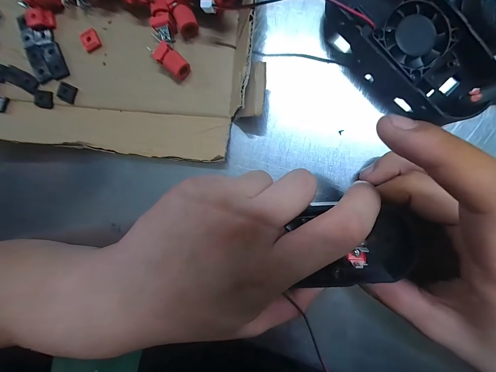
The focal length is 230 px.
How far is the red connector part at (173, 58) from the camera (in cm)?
16.4
